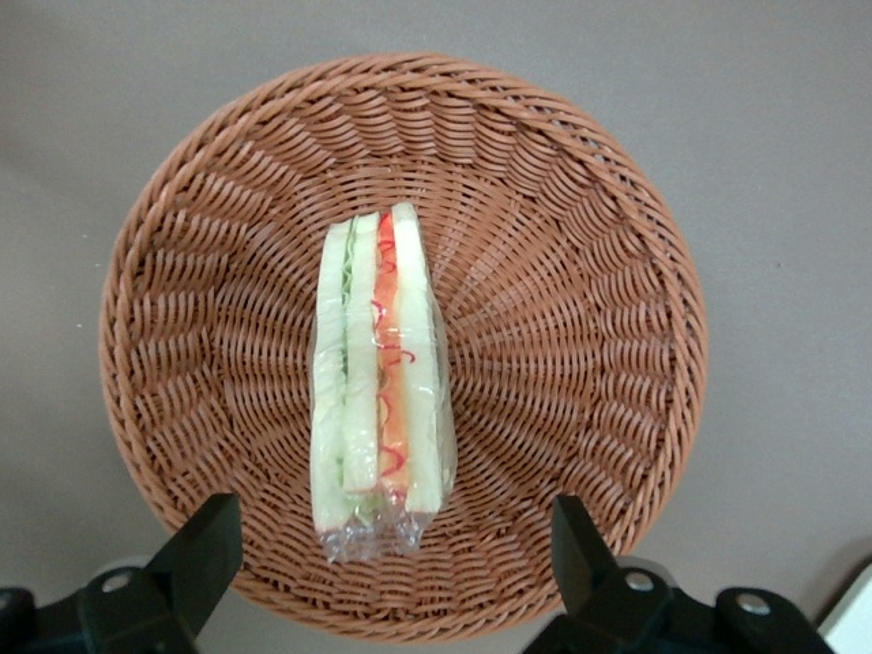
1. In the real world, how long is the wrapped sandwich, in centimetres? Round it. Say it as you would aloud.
fifteen centimetres
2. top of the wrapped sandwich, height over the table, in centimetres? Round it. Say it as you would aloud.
thirteen centimetres
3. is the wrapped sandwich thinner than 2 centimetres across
nope
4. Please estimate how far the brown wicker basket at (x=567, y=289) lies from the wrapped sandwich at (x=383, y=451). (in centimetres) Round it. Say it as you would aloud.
fifteen centimetres
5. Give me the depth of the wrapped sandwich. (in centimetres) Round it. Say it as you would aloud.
nineteen centimetres
